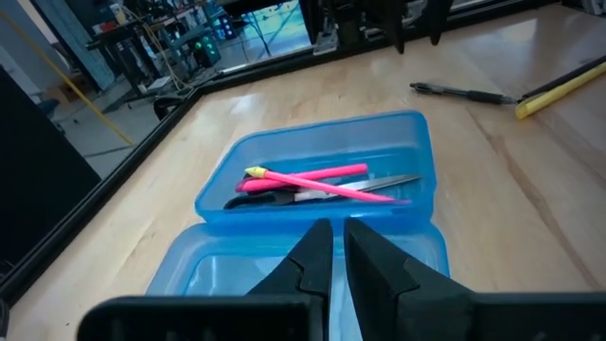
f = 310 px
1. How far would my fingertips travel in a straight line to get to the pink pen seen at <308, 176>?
202mm.
